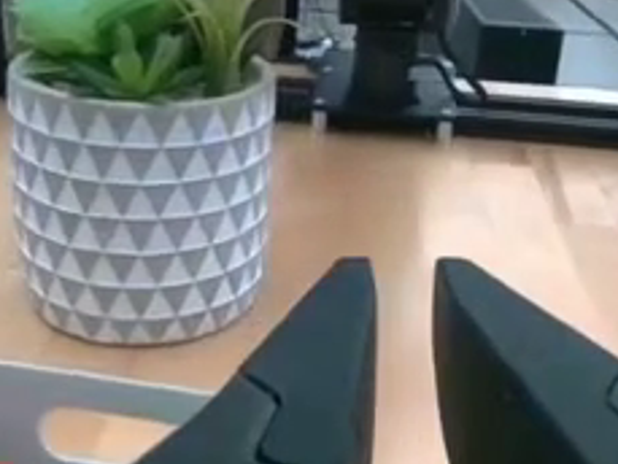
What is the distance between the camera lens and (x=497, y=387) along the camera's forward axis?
8.5 centimetres

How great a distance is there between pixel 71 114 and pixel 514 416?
0.330 meters

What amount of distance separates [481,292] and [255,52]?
0.347 metres

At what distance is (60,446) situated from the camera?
0.362m

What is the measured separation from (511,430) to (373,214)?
0.505 meters

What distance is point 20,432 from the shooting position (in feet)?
0.907

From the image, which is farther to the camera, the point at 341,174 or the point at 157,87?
the point at 341,174

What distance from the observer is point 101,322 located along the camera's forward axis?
0.423 metres

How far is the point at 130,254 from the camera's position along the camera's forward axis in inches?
15.93

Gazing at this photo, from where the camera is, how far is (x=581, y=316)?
478 mm

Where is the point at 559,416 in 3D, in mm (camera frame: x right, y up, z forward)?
(20, -15, 71)

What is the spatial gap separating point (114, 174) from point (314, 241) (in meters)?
0.183

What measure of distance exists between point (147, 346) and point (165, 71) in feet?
0.439

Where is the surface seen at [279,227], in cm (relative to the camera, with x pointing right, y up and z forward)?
(-1.9, 0.4, 56.1)

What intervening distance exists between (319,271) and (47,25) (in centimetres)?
20.6

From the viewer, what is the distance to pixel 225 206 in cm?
41.4

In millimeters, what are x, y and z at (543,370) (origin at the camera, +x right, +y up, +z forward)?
(21, -12, 78)

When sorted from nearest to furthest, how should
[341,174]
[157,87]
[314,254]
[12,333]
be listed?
[157,87] → [12,333] → [314,254] → [341,174]

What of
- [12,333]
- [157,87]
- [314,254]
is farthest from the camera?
[314,254]

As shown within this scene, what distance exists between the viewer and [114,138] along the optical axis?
0.379 metres

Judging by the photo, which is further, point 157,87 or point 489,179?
point 489,179

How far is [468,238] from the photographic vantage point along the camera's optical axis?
21.98 inches
